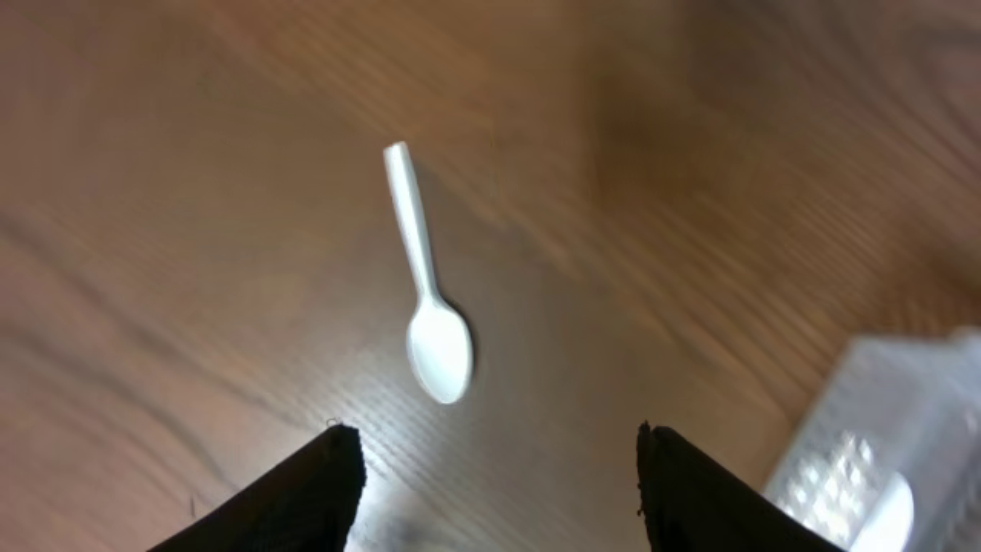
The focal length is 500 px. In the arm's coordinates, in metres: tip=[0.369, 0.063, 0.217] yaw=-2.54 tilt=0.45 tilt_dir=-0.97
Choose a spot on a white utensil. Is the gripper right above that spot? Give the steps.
White utensil: pixel (437, 338)
Spot straight below the gripper: (490, 327)
Offset right in the picture ≈ -0.035 m
Offset up in the picture ≈ -0.006 m
Picture right, in the arm's axes = (cos(yaw), sin(yaw)) = (cos(-2.54), sin(-2.54)) = (-0.824, -0.566)
Picture up, in the arm's axes = (-sin(yaw), cos(yaw)) = (0.566, -0.824)
Move = offset right * picture right + offset up * picture up = -0.035 * (-0.824, -0.566) + (-0.006) * (0.566, -0.824) = (0.025, 0.025) m
Target = tip + move = (0.369, 0.063) + (0.025, 0.025) = (0.394, 0.088) m
Length of the move = sqrt(0.025^2 + 0.025^2) = 0.035 m
Lined up (within 0.02 m)? 0.035 >= 0.02, so no
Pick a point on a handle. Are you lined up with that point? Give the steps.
Handle: pixel (406, 200)
Spot straight below the gripper: (490, 327)
Offset right in the picture ≈ -0.056 m
Offset up in the picture ≈ 0.082 m
Picture right, in the arm's axes = (cos(yaw), sin(yaw)) = (cos(-2.54), sin(-2.54)) = (-0.824, -0.566)
Picture up, in the arm's axes = (-sin(yaw), cos(yaw)) = (0.566, -0.824)
Move = offset right * picture right + offset up * picture up = -0.056 * (-0.824, -0.566) + 0.082 * (0.566, -0.824) = (0.093, -0.036) m
Target = tip + move = (0.369, 0.063) + (0.093, -0.036) = (0.462, 0.027) m
Length of the move = sqrt(0.093^2 + (-0.036)^2) = 0.100 m
Lined up (within 0.02 m)? 0.100 >= 0.02, so no
